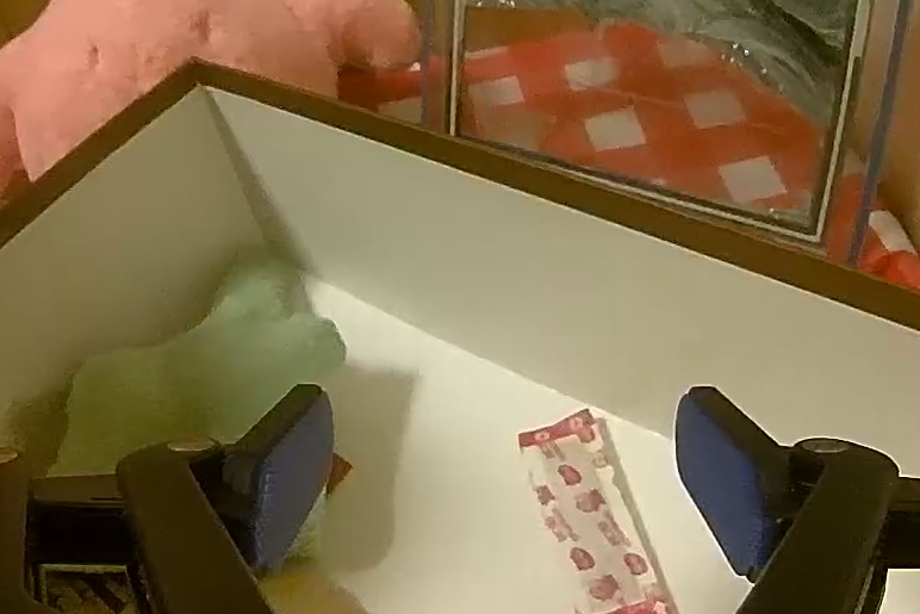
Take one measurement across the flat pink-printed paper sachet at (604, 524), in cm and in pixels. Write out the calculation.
Actual size ≈ 3.1 cm
Edges: (556, 542), (638, 512)
Size in pixels = √((638 − 556)² + (542 − 512)²) = 87 px
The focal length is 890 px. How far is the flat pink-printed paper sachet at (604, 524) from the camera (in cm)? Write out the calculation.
Depth = focal length × actual size / size in pixels = 890 × 3.1 / 87 = 31.7 cm
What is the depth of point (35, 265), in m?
0.31
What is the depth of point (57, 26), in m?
0.38
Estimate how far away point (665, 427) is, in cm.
31.8
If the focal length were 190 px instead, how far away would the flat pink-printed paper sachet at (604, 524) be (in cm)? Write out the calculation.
Depth = focal length × actual size / size in pixels = 190 × 3.1 / 87 = 6.8 cm
